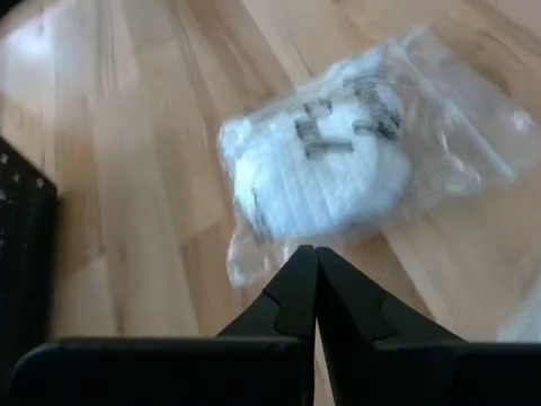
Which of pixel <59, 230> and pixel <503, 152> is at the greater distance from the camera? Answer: pixel <59, 230>
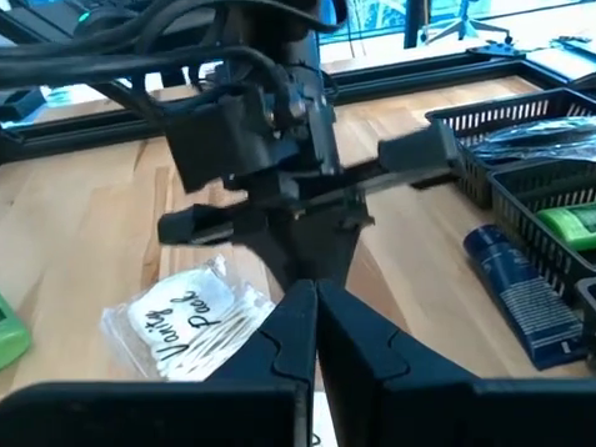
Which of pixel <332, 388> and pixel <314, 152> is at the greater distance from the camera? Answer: pixel <314, 152>
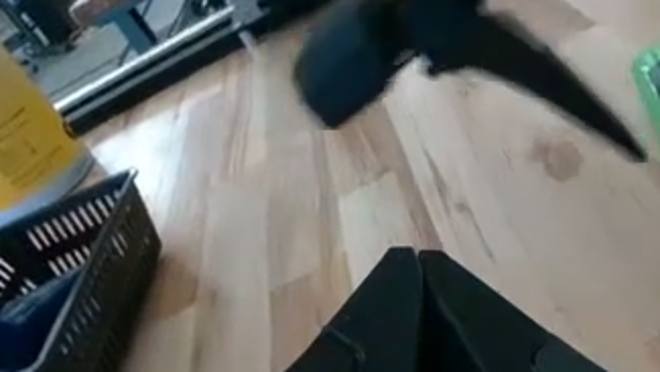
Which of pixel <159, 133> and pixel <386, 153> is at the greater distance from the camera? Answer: pixel <159, 133>
